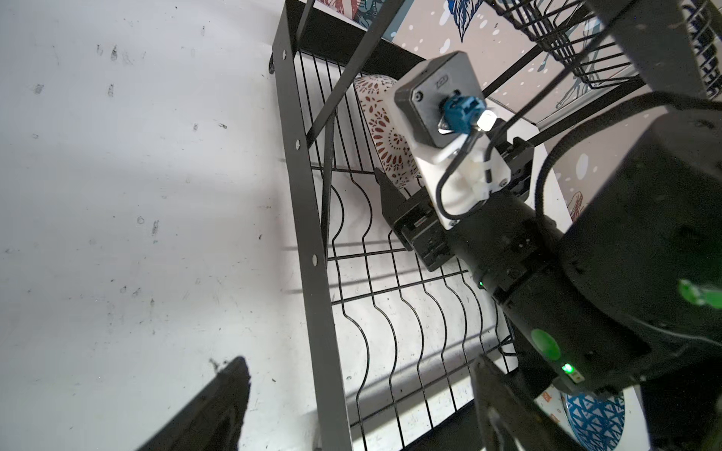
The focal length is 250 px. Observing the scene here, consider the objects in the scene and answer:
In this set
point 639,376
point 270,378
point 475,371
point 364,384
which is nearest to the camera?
point 475,371

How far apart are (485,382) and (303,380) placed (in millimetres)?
178

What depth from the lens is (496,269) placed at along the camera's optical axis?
0.16m

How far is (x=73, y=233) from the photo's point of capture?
173 mm

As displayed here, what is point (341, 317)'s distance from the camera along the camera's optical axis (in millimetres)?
250

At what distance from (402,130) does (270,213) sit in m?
0.16

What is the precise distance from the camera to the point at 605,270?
4.15 inches

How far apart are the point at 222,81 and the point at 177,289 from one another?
7.84 inches

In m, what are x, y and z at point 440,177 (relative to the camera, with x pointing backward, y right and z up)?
(-0.148, 0.046, 0.026)

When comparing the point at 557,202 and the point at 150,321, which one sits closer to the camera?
the point at 150,321

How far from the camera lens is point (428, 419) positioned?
0.864 ft

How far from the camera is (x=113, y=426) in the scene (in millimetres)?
157

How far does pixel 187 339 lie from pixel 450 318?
271mm

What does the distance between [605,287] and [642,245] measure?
0.02 metres

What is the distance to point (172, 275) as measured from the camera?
0.637 feet

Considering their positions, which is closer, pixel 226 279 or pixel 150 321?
pixel 150 321

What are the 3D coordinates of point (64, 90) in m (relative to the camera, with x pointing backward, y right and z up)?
(-0.193, -0.228, 0.098)

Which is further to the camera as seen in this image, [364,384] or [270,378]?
[364,384]

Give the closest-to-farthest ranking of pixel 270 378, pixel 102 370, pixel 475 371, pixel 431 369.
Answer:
pixel 475 371, pixel 102 370, pixel 270 378, pixel 431 369

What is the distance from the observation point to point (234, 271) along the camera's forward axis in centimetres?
21.6

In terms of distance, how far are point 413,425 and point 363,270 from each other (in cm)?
14.8

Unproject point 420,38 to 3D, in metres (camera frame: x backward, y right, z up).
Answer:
(-0.508, 0.120, 0.351)

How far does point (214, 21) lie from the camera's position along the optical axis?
282mm
